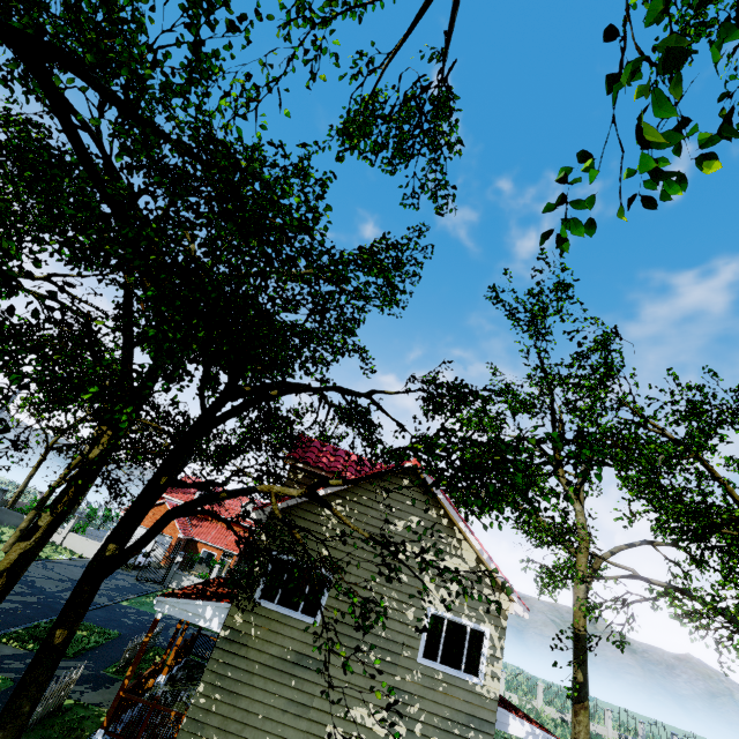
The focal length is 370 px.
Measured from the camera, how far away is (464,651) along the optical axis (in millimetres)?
10883

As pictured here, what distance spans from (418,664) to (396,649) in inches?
28.7

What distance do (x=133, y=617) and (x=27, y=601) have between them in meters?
4.97

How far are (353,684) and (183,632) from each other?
24.3ft

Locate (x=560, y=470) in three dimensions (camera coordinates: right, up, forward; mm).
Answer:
(16889, -8929, 32656)

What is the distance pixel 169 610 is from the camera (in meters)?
10.3

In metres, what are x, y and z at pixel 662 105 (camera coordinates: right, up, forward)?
(1.96, 1.76, 2.47)

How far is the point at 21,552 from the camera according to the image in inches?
427

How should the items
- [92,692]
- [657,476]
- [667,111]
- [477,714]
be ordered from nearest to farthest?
[667,111], [477,714], [92,692], [657,476]

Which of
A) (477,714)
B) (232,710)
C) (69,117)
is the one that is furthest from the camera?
(477,714)

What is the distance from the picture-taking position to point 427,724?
10016mm

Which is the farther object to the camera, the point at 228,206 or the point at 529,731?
the point at 529,731

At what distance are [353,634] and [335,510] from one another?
6.98 metres

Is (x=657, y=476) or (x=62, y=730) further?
(x=657, y=476)

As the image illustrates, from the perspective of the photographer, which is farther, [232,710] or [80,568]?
[80,568]

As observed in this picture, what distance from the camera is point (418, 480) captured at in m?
4.90

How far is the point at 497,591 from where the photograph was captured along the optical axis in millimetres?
11680

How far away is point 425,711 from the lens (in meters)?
10.1

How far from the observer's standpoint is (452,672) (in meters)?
10.6

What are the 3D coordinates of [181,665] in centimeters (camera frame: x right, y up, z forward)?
(-757, -1194, 1490)

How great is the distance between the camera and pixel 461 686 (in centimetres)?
1048

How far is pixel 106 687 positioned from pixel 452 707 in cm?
1134

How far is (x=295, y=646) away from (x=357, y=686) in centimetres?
201
